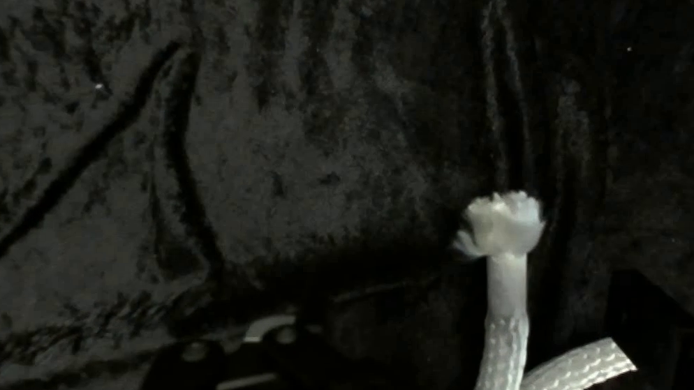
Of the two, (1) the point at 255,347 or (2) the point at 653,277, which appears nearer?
(1) the point at 255,347

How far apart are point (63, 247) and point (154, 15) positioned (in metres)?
0.085

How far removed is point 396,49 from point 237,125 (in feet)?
0.208

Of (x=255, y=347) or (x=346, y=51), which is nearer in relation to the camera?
(x=255, y=347)

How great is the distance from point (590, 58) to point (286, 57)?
4.40 inches

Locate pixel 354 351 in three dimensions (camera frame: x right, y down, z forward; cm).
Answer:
(0.3, 5.7, 18.5)

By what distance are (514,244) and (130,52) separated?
0.460 ft

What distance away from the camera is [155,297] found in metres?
0.182

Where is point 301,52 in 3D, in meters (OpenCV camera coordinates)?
(-0.016, -0.051, 0.186)

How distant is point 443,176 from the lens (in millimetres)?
186

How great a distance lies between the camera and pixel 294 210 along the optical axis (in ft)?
0.608

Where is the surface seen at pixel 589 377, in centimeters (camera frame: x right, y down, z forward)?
(8.9, 6.7, 18.0)

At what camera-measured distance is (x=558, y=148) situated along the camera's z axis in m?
0.187

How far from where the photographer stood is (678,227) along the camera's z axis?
0.188 metres

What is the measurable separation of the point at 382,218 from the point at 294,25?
2.97 inches

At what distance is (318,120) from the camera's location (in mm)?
186

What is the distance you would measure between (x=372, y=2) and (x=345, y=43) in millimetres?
18

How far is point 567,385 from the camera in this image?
0.179m

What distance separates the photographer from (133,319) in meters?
0.180

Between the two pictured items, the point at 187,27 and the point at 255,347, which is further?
the point at 187,27

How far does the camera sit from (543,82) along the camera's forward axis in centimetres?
18.7
